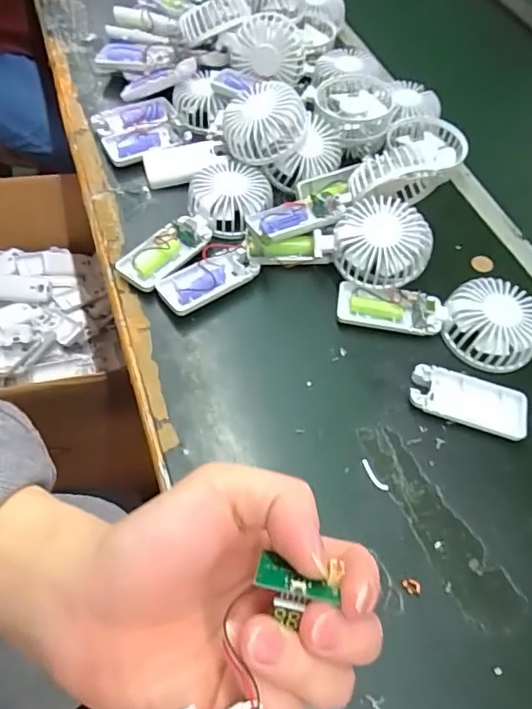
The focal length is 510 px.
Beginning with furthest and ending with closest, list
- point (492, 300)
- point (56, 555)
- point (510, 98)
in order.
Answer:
point (510, 98) → point (492, 300) → point (56, 555)

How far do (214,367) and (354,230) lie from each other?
177mm

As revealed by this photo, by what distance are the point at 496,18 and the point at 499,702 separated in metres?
1.25

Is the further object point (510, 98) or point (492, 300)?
point (510, 98)

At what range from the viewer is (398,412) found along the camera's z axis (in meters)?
0.43

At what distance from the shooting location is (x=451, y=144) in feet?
1.93

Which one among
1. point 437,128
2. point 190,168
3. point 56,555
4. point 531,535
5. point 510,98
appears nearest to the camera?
point 56,555

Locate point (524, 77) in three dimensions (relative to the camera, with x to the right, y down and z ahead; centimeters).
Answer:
(55.0, -59.0, 108.0)

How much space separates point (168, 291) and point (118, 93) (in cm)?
30.8

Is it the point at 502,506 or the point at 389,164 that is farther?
the point at 389,164

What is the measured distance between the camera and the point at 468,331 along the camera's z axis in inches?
17.72

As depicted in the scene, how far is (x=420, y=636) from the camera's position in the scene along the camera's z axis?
34.6 cm

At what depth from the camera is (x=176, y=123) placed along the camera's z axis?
1.895 feet

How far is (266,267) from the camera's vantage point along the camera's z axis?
19.50 inches

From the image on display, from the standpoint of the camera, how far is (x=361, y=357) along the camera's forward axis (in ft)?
1.50

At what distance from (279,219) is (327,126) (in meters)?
0.13

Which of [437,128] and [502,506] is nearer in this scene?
[502,506]

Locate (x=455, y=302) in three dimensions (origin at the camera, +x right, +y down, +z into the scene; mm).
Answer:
(171, -47, 460)

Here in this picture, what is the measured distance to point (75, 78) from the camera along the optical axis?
2.119ft

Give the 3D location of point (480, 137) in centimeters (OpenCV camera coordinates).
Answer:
(50.2, -51.0, 119.2)

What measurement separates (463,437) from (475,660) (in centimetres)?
15.9

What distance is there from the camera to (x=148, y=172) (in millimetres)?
550

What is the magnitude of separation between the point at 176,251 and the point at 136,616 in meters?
0.36
